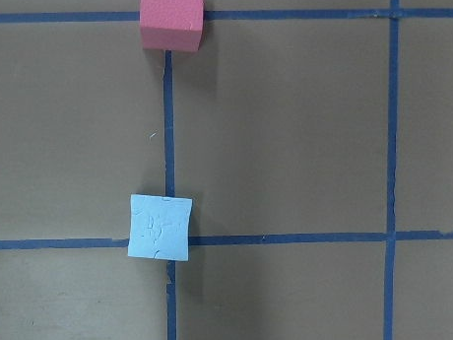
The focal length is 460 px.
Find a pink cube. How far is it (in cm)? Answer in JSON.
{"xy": [171, 19], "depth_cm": 43.6}
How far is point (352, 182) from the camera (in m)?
0.496
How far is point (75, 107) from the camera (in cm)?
48.6
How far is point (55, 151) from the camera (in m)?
0.489
